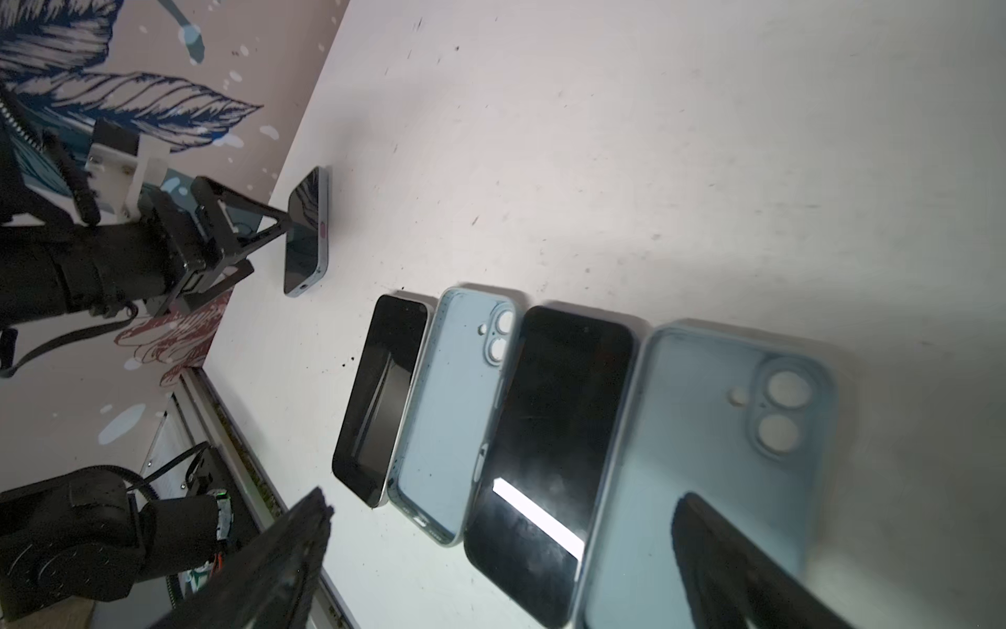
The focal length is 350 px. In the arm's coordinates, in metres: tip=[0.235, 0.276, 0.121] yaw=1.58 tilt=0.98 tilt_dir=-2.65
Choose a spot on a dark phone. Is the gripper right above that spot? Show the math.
Dark phone: pixel (368, 435)
Going straight down, the gripper lands at: (620, 482)
Error right in the image: about -0.191 m
Error up in the image: about 0.026 m
Image right, in the arm's axes = (cos(yaw), sin(yaw)) = (cos(1.58), sin(1.58)) = (-0.009, 1.000)
Image up, in the arm's axes = (-sin(yaw), cos(yaw)) = (-1.000, -0.009)
Move = error right * image right + error up * image up = -0.191 * (-0.009, 1.000) + 0.026 * (-1.000, -0.009) = (-0.024, -0.191) m
Target = tip + move = (0.235, 0.276) + (-0.024, -0.191) = (0.211, 0.085) m
Length of the move = sqrt((-0.024)^2 + (-0.191)^2) = 0.193 m
Lined up (within 0.02 m)? 0.193 >= 0.02, so no
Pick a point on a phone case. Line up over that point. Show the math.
Phone case: pixel (459, 378)
Going straight down, the gripper lands at: (620, 482)
Error right in the image: about -0.102 m
Error up in the image: about 0.059 m
Image right, in the arm's axes = (cos(yaw), sin(yaw)) = (cos(1.58), sin(1.58)) = (-0.009, 1.000)
Image up, in the arm's axes = (-sin(yaw), cos(yaw)) = (-1.000, -0.009)
Move = error right * image right + error up * image up = -0.102 * (-0.009, 1.000) + 0.059 * (-1.000, -0.009) = (-0.058, -0.103) m
Target = tip + move = (0.235, 0.276) + (-0.058, -0.103) = (0.177, 0.173) m
Length of the move = sqrt((-0.058)^2 + (-0.103)^2) = 0.118 m
Lined up already (within 0.02 m)? 0.118 >= 0.02, so no
